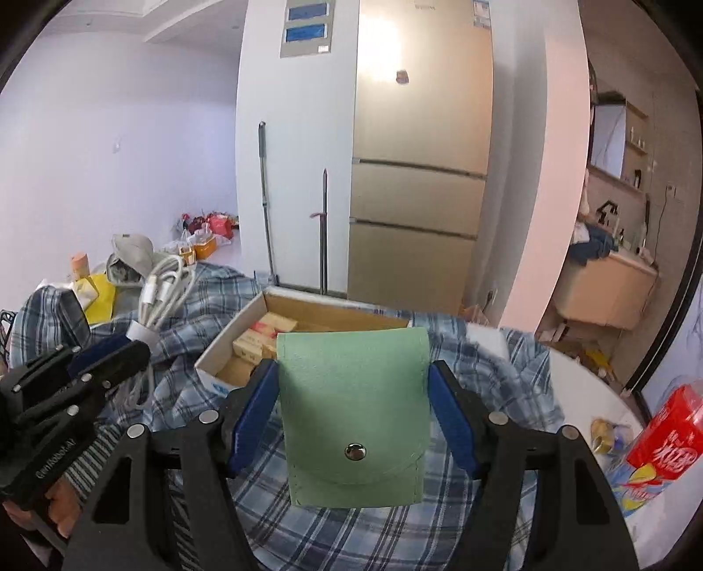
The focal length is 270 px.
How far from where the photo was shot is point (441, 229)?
0.996m

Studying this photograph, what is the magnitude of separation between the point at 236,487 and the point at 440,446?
0.716 ft

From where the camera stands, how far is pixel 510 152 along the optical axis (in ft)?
3.778

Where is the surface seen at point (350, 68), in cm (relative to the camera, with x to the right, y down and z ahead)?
(0.1, -127.0, 113.2)

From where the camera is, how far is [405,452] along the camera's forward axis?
0.353ft

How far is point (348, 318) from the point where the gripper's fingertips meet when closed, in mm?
275

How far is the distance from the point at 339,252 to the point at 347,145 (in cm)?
67.8

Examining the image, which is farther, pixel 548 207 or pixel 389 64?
pixel 548 207

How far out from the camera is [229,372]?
324 mm

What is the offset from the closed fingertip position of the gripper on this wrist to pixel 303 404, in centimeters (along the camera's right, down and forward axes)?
(-2.2, 1.4, -1.5)

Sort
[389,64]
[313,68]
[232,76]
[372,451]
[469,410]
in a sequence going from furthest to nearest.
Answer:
[232,76]
[313,68]
[389,64]
[372,451]
[469,410]

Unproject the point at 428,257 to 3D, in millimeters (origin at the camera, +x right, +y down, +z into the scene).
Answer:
(315, -145, 1063)

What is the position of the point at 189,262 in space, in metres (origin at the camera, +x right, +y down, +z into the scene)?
(-1.582, -0.308, 2.308)

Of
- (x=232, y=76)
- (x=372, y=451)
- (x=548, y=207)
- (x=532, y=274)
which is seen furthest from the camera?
(x=232, y=76)

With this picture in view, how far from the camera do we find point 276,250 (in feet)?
6.014

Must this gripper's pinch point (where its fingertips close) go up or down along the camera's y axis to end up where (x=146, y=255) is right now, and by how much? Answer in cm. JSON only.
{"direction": "up", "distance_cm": 11.6}

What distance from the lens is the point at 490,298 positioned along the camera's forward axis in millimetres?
1382

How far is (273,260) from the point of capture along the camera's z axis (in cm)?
188.0

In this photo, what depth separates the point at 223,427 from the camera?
0.068 m

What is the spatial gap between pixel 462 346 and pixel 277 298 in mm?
293

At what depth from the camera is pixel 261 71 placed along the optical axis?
47.80 inches

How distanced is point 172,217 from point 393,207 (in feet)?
8.597

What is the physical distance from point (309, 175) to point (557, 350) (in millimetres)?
2007

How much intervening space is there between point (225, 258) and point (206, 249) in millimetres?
234

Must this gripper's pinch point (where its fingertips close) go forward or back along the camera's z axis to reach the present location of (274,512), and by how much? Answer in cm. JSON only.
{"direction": "forward", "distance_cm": 5.0}

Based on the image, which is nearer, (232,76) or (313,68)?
(313,68)

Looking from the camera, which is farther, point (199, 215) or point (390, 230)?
point (199, 215)
